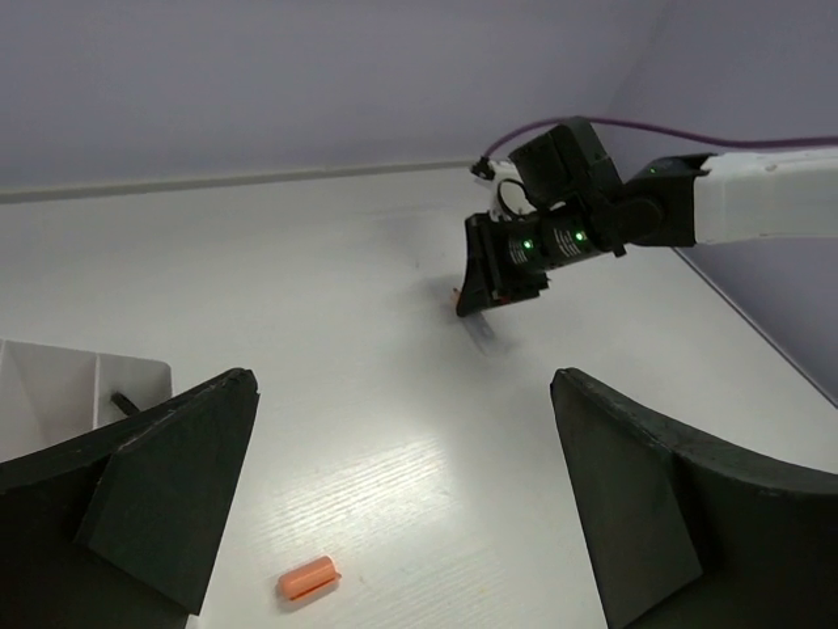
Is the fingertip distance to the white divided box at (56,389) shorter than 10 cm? no
